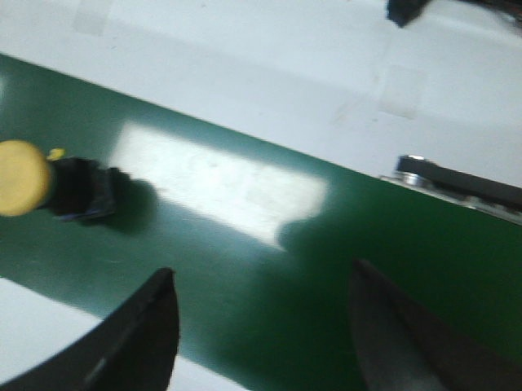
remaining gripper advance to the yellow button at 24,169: 7.5 centimeters
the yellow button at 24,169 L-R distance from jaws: left by 10.9 centimeters
